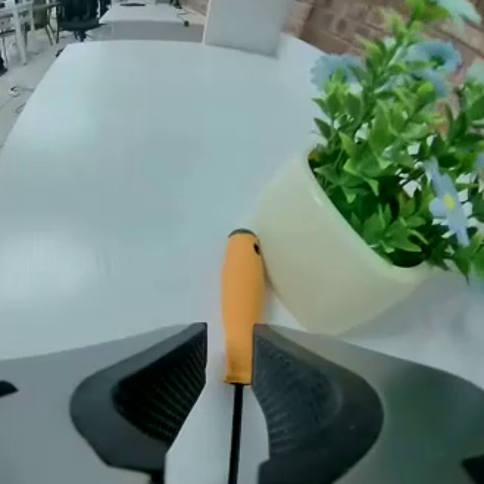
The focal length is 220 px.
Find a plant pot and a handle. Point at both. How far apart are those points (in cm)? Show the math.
Plant pot: pixel (333, 255), depth ≈ 10.5 cm
Handle: pixel (240, 299), depth ≈ 12.8 cm
Difference across the image ≈ 5.5 cm
Depth difference = 12.8 − 10.5 = 2.3 cm
Straight-line distance = √(difference across the image² + depth difference²) = √(5.5² + 2.3²) = 6.0 cm
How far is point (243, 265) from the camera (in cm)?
13.9
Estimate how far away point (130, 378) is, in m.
0.041
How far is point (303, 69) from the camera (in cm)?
51.7
